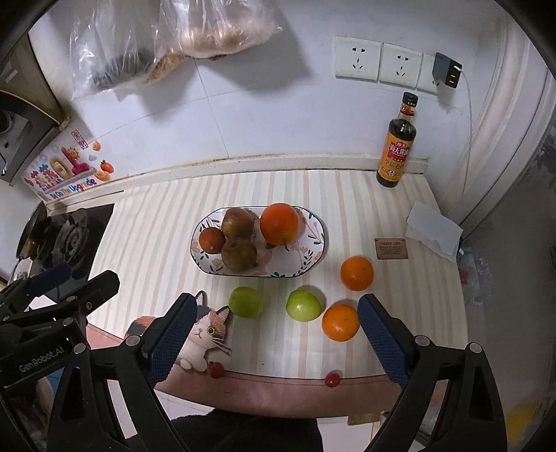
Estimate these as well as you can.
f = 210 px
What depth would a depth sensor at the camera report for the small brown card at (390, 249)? ~40.2 cm.
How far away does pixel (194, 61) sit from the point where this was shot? ~28.6 cm.
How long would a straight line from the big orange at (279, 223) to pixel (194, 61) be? ~36.2 cm.
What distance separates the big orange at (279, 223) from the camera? ~37.6 cm.
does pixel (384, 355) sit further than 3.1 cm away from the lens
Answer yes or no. Yes.
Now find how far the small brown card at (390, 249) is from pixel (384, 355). ~37.8 cm.
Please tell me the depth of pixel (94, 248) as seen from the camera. ~49.9 cm.
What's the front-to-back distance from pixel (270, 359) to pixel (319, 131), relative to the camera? ~11.2 cm.
